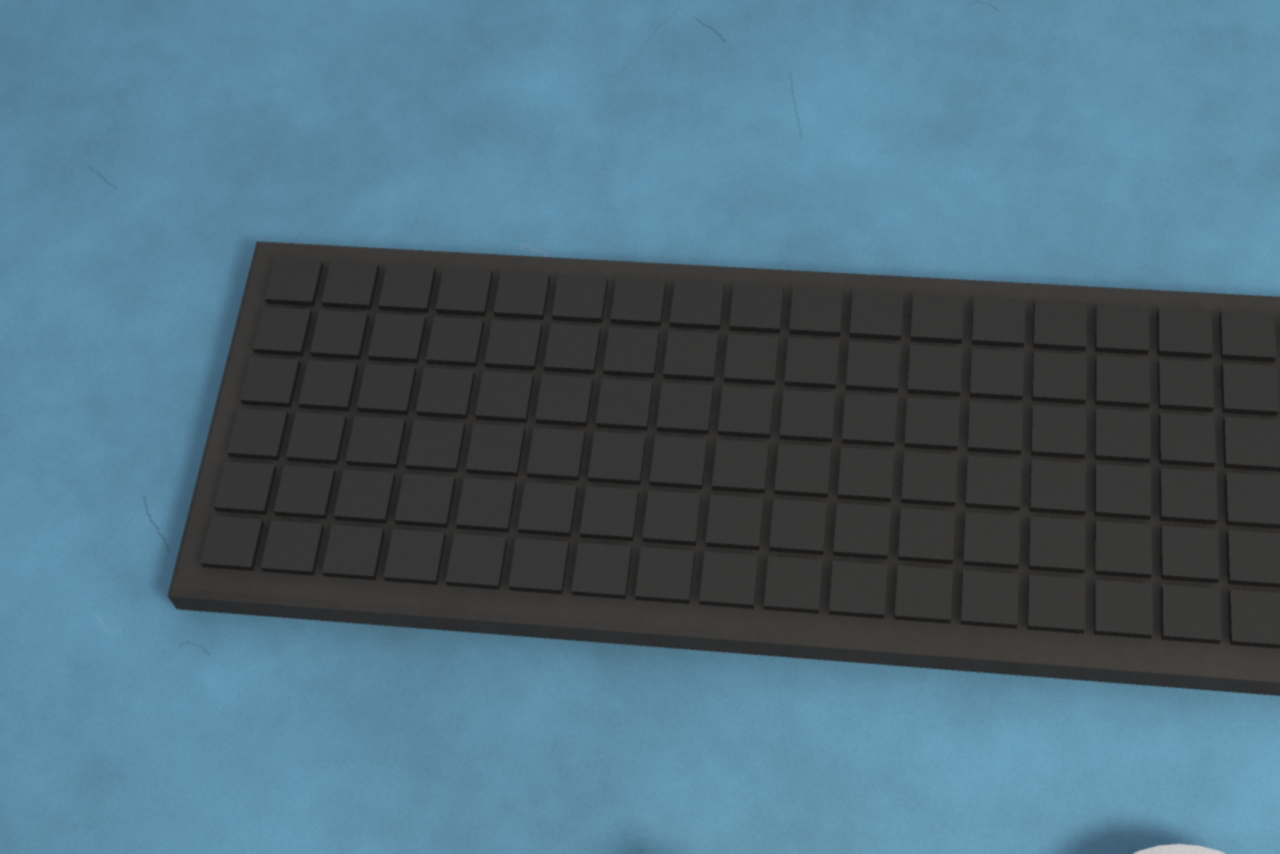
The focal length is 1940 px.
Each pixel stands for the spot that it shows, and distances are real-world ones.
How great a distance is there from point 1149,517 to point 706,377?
0.140 meters

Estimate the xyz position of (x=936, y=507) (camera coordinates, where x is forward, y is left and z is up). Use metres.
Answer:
(0.580, -0.089, -0.024)

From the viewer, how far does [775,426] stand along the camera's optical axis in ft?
1.960

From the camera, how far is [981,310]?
0.609 meters

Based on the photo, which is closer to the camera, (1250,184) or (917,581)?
(917,581)

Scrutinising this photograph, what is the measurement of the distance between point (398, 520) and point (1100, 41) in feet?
0.982

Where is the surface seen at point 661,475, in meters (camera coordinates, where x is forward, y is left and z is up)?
(0.589, -0.007, -0.015)

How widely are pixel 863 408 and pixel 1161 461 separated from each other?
0.090 metres

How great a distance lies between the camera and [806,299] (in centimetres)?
61.5

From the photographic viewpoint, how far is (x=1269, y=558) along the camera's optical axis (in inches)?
22.08

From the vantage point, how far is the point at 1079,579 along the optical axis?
1.844 feet

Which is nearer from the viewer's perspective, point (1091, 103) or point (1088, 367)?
point (1088, 367)

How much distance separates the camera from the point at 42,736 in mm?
581

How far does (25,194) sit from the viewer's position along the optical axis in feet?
2.235

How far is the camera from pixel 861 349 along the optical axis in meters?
0.605

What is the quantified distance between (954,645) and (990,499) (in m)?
0.047

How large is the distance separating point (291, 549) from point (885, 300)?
201 mm

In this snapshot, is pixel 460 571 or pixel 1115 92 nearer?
pixel 460 571

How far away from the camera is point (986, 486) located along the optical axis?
579mm

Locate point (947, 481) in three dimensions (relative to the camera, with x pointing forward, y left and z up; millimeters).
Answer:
(581, -92, -16)

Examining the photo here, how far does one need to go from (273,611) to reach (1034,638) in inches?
8.94
